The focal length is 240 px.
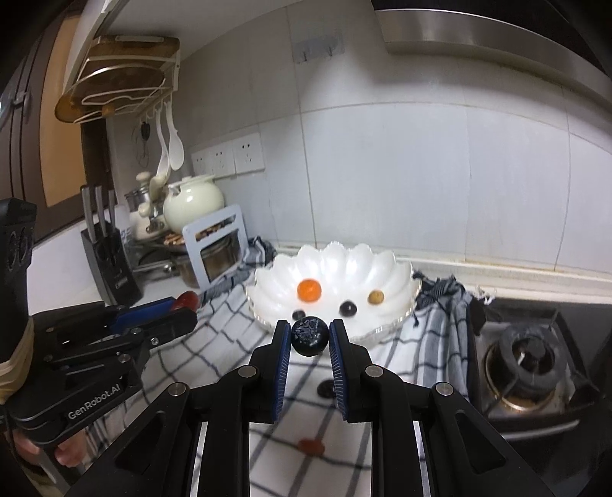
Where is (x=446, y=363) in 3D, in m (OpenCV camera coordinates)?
(0.175, 0.127, 0.243)

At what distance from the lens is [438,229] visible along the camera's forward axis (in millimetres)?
415

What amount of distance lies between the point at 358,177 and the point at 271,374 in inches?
16.97

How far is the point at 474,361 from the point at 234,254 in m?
0.56

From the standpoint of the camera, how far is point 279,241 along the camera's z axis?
59.0cm

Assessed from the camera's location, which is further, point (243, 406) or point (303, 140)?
point (303, 140)

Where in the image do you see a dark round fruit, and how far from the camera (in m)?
[310, 335], 0.117 m

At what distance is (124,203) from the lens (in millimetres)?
584

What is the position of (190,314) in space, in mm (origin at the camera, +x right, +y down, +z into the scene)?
(-79, 34, 140)

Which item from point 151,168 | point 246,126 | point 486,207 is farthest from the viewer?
point 151,168

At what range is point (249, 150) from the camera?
0.50 m

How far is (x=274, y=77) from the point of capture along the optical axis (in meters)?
0.39

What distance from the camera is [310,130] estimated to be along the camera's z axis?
430mm

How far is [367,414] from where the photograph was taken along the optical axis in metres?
0.07

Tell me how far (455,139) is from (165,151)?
2.170ft

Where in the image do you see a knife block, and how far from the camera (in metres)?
[111, 264], 0.425 metres

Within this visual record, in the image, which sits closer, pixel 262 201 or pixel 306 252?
pixel 306 252

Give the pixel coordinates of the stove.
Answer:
(532,359)

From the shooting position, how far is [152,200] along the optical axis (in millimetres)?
514

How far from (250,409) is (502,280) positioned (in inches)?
20.63
